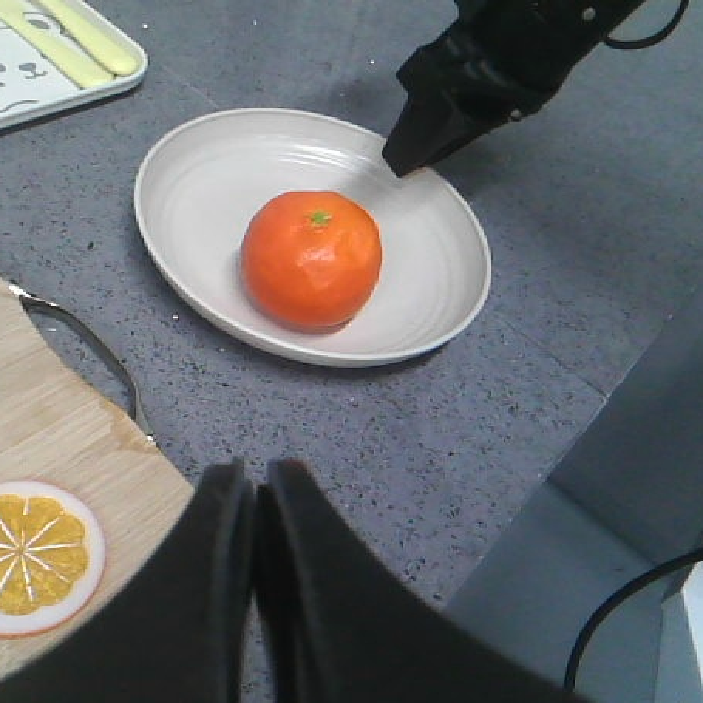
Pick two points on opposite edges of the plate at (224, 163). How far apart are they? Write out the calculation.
Actual size ≈ 19.6 cm
Opposite edges: (138, 175), (484, 301)
Size in pixels = sqrt((484 - 138)^2 + (301 - 175)^2) = 368 px
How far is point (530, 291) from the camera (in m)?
0.46
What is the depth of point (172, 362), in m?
0.36
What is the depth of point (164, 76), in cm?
52.5
